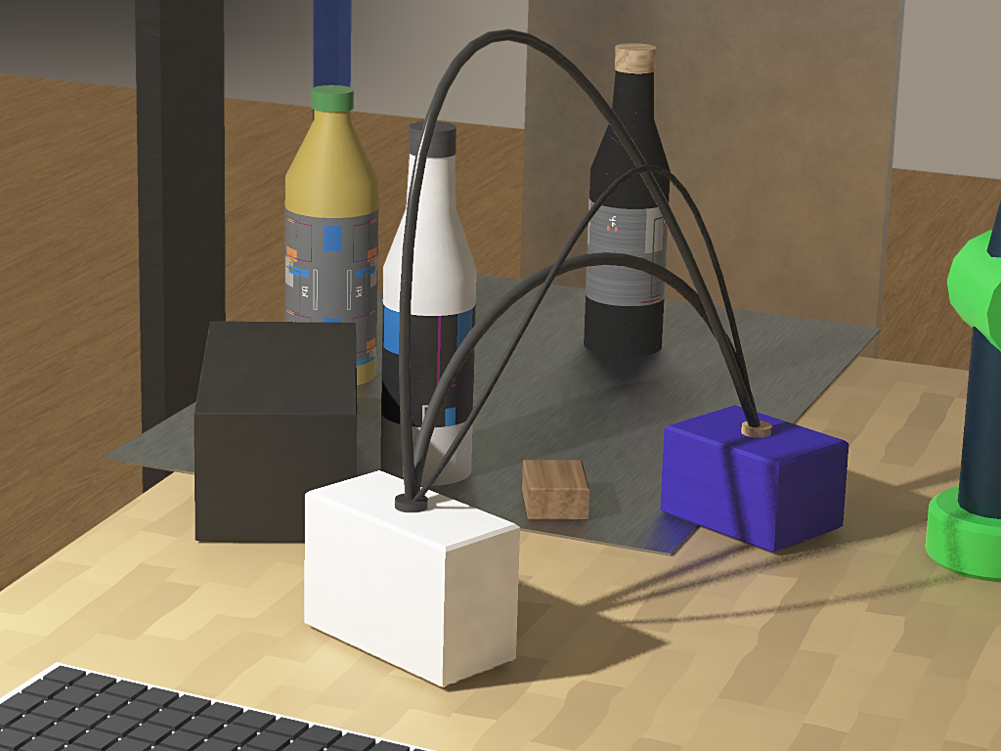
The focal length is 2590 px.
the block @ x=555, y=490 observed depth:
1.6 m.
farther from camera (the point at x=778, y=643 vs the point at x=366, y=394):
The point at x=366, y=394.
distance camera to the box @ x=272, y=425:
1.6 m.
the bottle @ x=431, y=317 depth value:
1.6 m.
